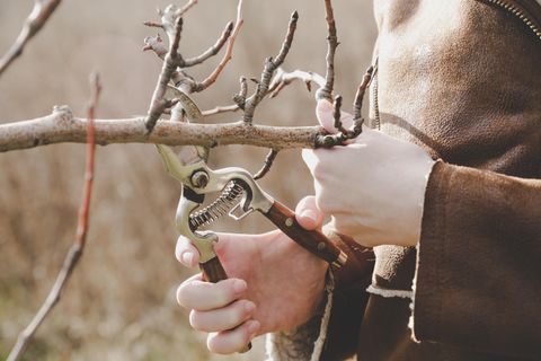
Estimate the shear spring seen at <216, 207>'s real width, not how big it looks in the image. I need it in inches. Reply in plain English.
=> To grasp the shear spring seen at <216, 207>, the gripper must open about 0.5 inches.
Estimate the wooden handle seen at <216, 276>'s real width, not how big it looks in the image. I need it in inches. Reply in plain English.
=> To grasp the wooden handle seen at <216, 276>, the gripper must open about 0.7 inches.
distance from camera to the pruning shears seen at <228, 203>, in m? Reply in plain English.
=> In this image, the depth of the pruning shears seen at <228, 203> is roughly 0.852 meters.
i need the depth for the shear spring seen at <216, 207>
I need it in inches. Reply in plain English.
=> From where the picture was taken, the shear spring seen at <216, 207> is about 33.2 inches away.
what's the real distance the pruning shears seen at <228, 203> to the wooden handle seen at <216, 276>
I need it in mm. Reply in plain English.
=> Taking depth into account, the pruning shears seen at <228, 203> and the wooden handle seen at <216, 276> are 65 millimeters apart.
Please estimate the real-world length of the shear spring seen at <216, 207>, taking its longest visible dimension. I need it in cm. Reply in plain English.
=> Along its longest axis, the shear spring seen at <216, 207> measures 5.0 centimeters.
